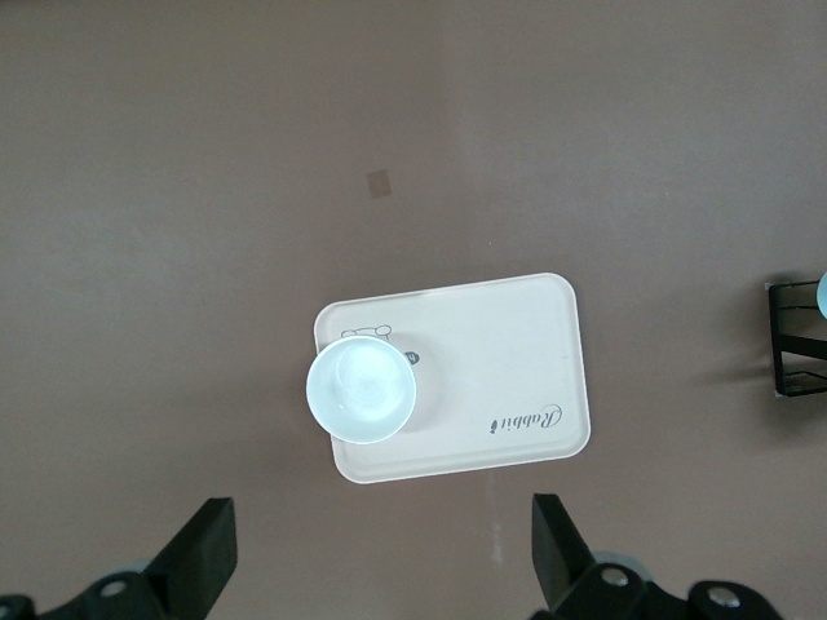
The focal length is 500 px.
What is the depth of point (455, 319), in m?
0.58
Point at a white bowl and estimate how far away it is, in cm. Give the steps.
Position in the image: (362, 389)
Edges: (306, 390), (415, 390)
Size in the image = 415 - 306 = 109 px
True size: about 11.7 cm
Depth = focal length * true size / size in the image = 500 * 11.7 / 109 = 53.7 cm
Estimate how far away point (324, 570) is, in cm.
61.2
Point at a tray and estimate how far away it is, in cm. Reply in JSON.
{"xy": [517, 323], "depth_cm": 58.2}
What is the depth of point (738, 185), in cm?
56.6
